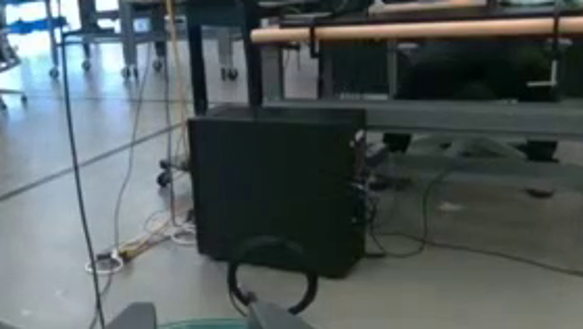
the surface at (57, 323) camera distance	211 centimetres
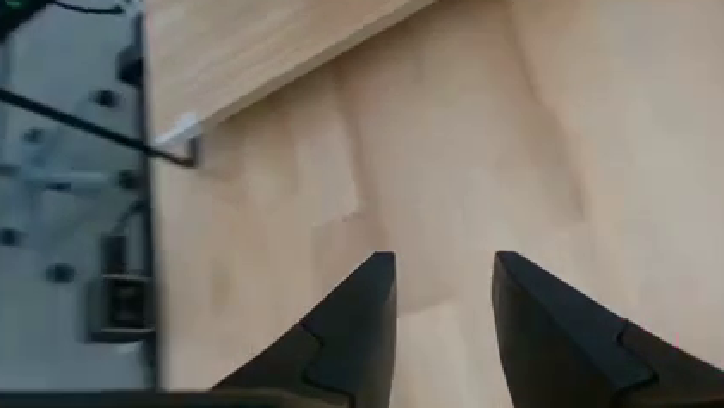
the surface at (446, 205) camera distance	35 centimetres
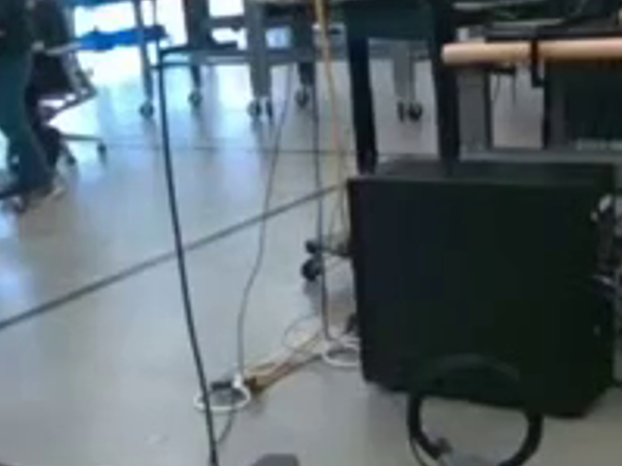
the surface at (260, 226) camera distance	410 centimetres
